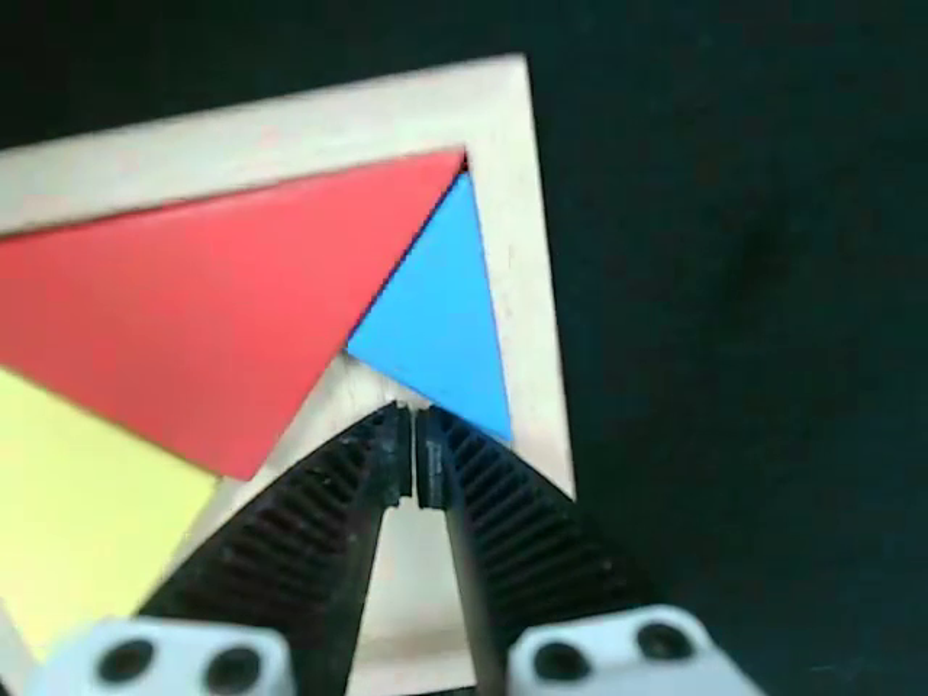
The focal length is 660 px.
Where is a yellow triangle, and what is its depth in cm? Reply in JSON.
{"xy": [97, 506], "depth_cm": 12.4}
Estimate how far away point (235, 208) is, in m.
0.107
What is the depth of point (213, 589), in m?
0.085
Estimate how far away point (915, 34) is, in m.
0.114
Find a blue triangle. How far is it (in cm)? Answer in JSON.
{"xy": [427, 334], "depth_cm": 11.9}
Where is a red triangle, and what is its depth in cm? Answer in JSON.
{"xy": [189, 319], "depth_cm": 11.3}
